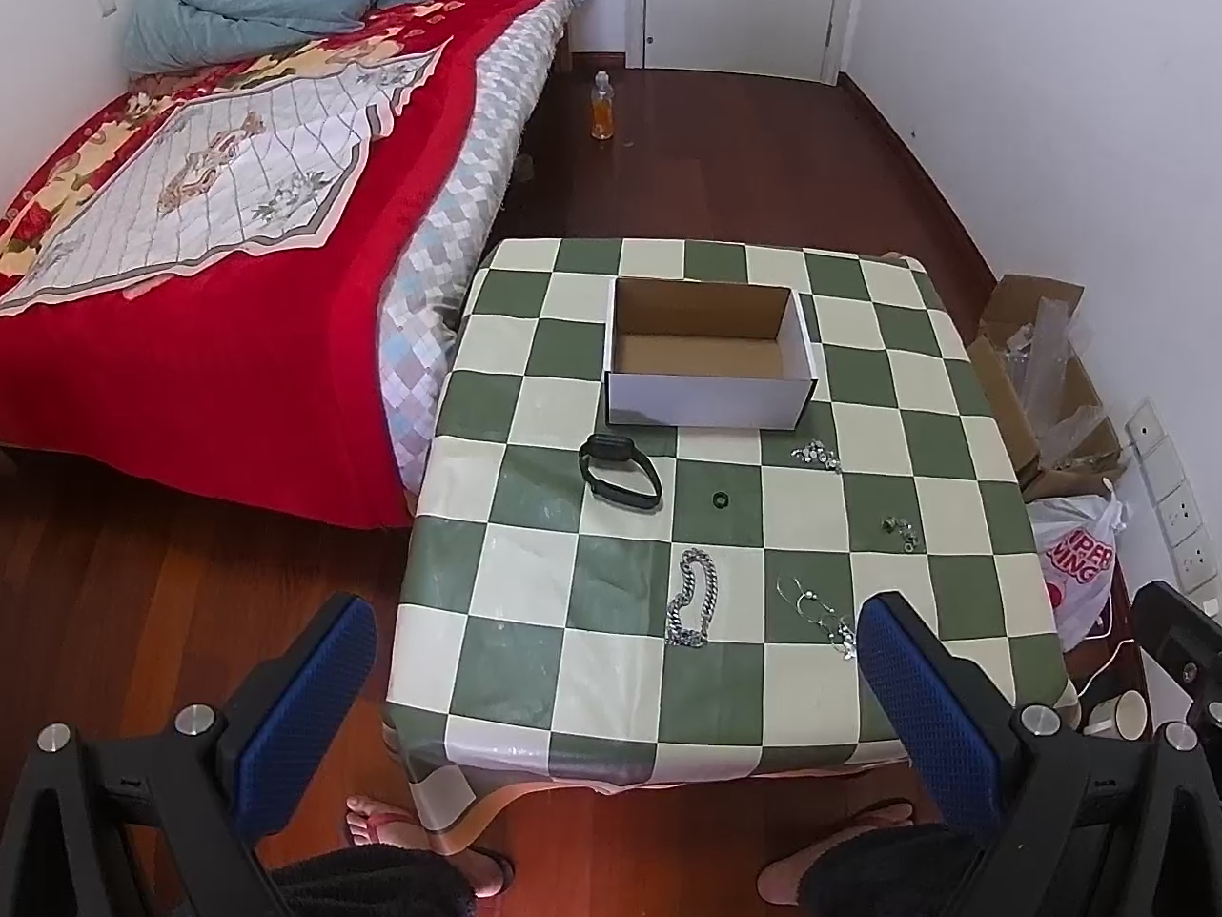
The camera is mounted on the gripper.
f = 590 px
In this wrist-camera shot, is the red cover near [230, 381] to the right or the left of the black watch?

Left

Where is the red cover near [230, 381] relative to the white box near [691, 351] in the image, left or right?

Left

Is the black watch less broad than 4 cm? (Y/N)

N

